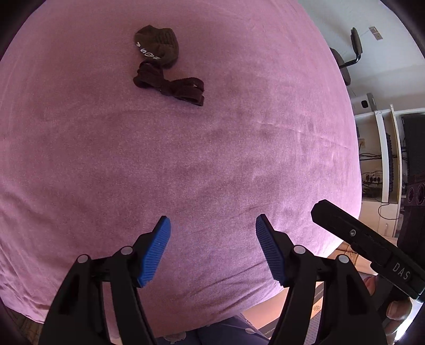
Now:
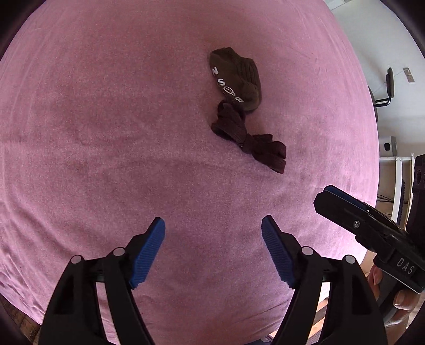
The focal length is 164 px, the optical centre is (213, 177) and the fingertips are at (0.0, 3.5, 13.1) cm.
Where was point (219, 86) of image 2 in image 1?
[142, 54]
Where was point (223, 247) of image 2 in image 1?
[161, 186]
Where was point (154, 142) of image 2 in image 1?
[93, 104]
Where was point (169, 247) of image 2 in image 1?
[109, 190]
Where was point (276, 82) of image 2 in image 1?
[198, 40]
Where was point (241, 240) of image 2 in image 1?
[178, 177]
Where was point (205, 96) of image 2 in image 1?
[131, 64]
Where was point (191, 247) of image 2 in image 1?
[129, 187]
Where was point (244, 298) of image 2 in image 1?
[205, 252]
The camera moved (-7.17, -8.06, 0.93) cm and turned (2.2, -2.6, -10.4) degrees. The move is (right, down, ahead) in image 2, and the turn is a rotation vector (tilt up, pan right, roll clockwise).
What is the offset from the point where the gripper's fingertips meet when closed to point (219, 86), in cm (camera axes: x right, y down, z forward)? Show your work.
In image 1: (142, 54)
Lens distortion: too large to triangulate
Estimated depth ≈ 18.0 cm
Right of the camera ≈ 0.8 cm
Down from the camera ≈ -11.2 cm
Offset = (right, down, depth) - fingertips = (0.8, -11.2, 18.0) - (0.0, 3.5, 13.1) = (0.8, -14.7, 4.9) cm
Between the fingers? no
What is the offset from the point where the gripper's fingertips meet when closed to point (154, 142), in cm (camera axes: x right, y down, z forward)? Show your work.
In image 1: (93, 104)
Lens distortion: too large to triangulate
Estimated depth ≈ 16.0 cm
Right of the camera ≈ -6.1 cm
Down from the camera ≈ -3.7 cm
Offset = (right, down, depth) - fingertips = (-6.1, -3.7, 16.0) - (0.0, 3.5, 13.1) = (-6.1, -7.2, 2.9) cm
Between the fingers? no
